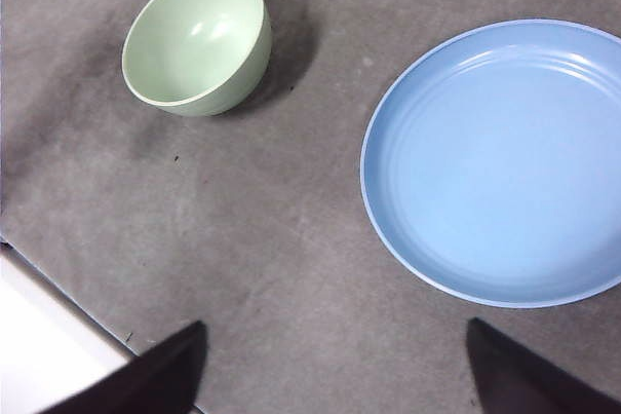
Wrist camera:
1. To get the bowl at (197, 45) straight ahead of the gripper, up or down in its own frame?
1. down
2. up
2
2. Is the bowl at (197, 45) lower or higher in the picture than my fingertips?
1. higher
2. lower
1
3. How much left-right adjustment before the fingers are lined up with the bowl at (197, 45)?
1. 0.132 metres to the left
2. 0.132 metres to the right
1
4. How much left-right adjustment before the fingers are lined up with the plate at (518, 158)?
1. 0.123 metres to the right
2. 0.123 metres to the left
1
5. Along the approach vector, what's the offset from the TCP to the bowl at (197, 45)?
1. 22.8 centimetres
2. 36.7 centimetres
2
